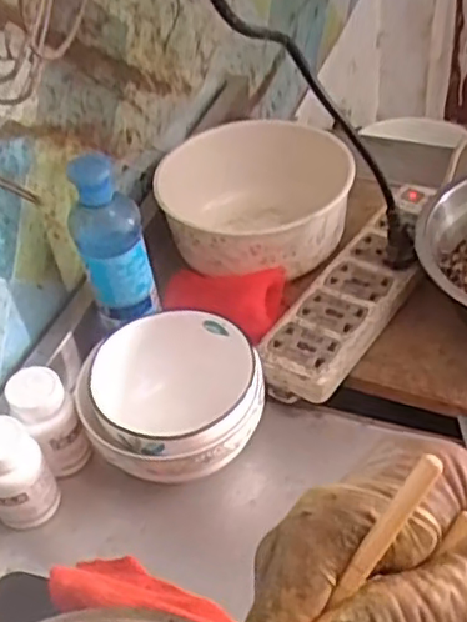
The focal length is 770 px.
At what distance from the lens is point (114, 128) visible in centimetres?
64.5

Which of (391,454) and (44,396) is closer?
(391,454)

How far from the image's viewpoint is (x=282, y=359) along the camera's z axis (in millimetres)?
567

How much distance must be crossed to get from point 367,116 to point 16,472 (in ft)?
3.725

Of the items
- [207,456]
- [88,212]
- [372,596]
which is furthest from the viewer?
[88,212]

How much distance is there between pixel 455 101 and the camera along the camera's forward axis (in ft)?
5.161

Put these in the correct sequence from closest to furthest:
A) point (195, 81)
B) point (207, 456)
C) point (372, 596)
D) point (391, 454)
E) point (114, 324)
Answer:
point (372, 596) < point (391, 454) < point (207, 456) < point (114, 324) < point (195, 81)

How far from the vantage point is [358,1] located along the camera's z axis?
1.271 m

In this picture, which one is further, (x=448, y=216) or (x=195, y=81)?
(x=195, y=81)

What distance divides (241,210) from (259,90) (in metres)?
0.262

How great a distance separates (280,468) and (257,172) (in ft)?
0.962

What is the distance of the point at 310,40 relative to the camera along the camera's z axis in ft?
3.682

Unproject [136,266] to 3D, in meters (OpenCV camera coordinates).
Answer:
(-0.068, -0.030, 0.563)

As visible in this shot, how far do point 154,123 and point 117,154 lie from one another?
6.3cm

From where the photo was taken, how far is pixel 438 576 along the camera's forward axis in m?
0.185

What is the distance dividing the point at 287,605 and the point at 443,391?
402 mm

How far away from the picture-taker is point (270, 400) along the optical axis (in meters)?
0.577

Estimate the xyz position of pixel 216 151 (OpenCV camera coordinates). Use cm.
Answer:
(-1.4, -13.5, 69.3)

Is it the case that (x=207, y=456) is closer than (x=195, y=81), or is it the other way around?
(x=207, y=456)

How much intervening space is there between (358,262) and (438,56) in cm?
86.4

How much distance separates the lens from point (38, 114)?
55.6cm

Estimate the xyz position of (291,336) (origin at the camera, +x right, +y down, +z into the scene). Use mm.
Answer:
(44, 20, 584)

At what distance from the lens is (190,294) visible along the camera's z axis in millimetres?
642
